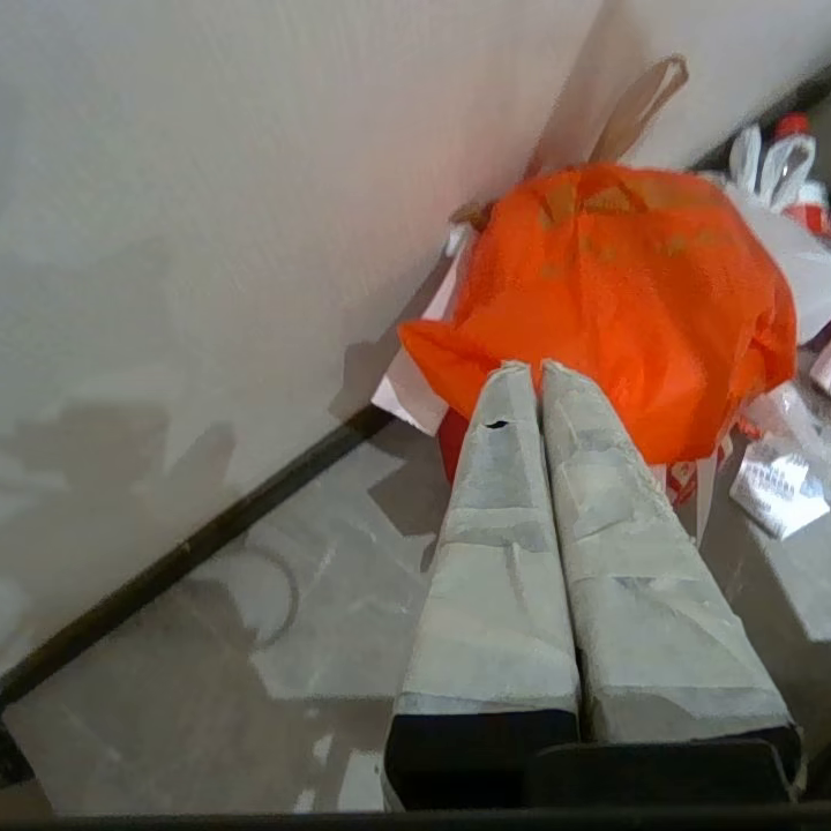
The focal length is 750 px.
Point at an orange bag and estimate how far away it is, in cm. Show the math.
Pixel: (624, 284)
Edges: (495, 205), (721, 437)
Apparent size = √((721 − 495)² + (437 − 205)²) = 324 px
True size ≈ 19.8 cm
Distance = focal length × true size ÷ apparent size = 750 × 19.8 ÷ 324 = 45.8 cm
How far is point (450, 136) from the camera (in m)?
0.43
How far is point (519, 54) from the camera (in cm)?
40.6
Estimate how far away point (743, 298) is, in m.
0.43
